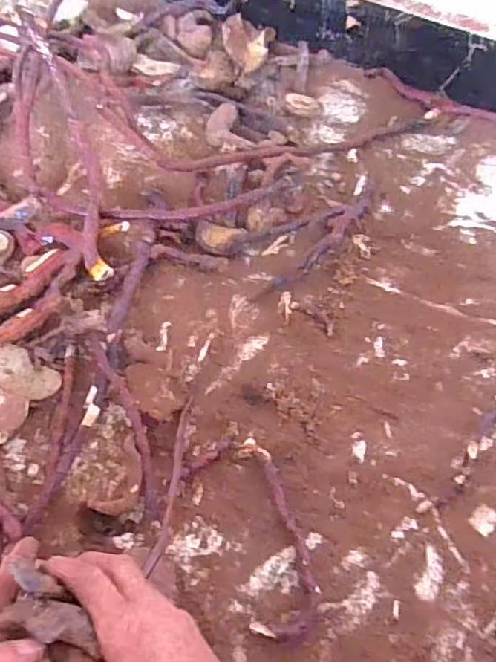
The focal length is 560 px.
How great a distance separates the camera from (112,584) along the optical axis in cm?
32.2

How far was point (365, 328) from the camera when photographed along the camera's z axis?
57.4 cm

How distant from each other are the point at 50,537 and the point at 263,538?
7.21 inches

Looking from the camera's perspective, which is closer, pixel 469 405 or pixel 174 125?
pixel 469 405

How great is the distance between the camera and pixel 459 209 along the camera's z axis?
65.0cm

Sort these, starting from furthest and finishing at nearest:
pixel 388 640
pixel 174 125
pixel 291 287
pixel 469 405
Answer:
pixel 174 125 → pixel 291 287 → pixel 469 405 → pixel 388 640

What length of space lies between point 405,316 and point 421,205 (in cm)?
15.3

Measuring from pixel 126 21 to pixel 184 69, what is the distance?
112 millimetres

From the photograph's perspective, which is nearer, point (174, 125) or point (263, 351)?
point (263, 351)

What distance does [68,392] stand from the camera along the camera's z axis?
53.8cm

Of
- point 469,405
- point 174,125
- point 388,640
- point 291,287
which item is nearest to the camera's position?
point 388,640

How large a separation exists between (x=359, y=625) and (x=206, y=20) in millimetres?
774

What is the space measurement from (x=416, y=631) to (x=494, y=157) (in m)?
0.54

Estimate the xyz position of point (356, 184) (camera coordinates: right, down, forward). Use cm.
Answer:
(12.8, -17.2, 65.9)

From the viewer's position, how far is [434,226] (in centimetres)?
63.7

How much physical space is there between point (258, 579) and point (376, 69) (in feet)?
2.13

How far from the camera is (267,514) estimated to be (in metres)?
0.49

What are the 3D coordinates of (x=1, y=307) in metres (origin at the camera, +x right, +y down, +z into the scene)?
(-0.243, -0.023, 0.553)

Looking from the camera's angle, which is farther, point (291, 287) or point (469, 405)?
point (291, 287)

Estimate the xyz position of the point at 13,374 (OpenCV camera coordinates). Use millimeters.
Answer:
(-221, 42, 530)

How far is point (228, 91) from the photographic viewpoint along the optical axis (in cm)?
72.5

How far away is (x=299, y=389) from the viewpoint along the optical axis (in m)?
0.54

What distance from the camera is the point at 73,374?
1.800ft
